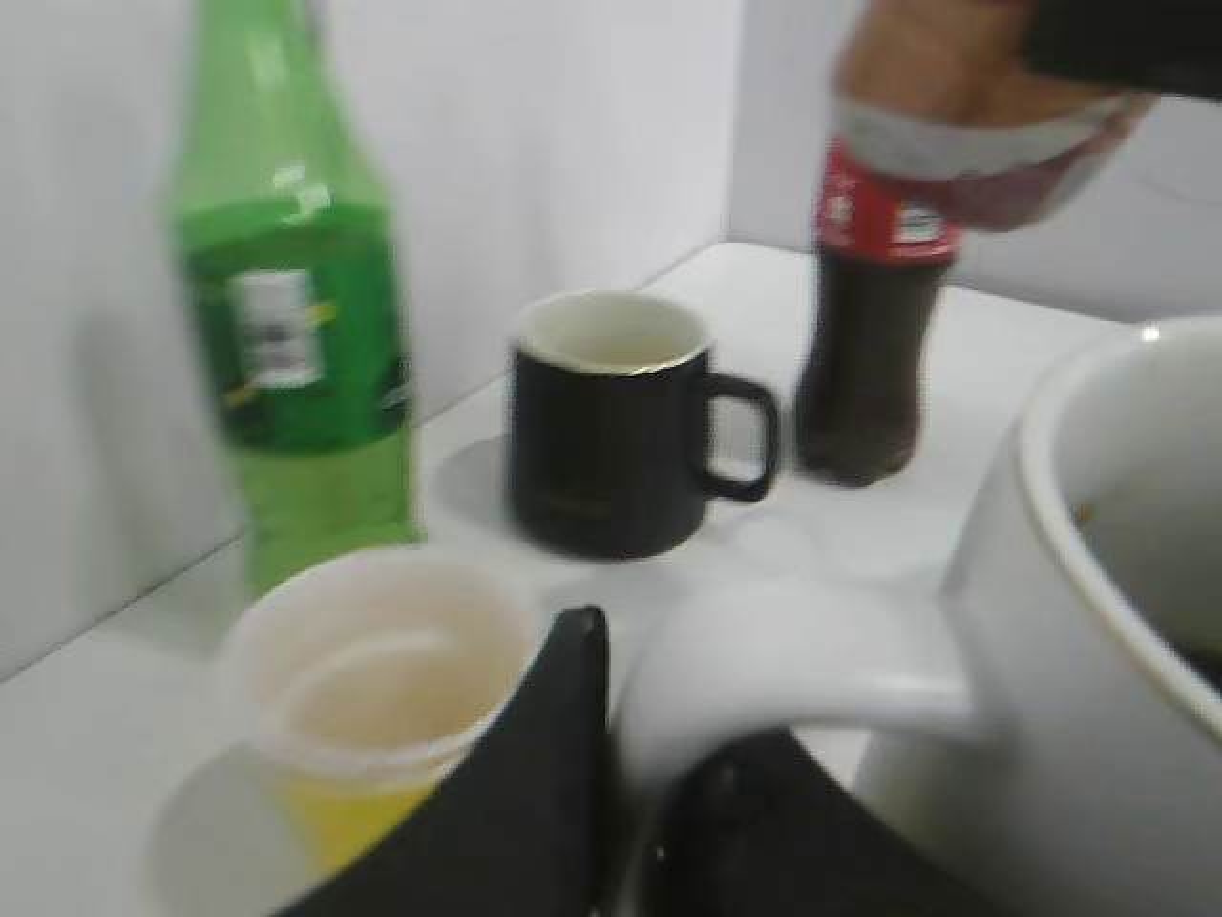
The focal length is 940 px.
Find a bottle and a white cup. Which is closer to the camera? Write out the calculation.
Bottle: at (281, 214), depth ≈ 24.3 cm
White cup: at (1045, 753), depth ≈ 7.3 cm
Depths: 7.3 < 24.3
Answer: white cup
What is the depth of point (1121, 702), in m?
0.07
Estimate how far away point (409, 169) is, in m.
0.41
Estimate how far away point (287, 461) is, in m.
0.27
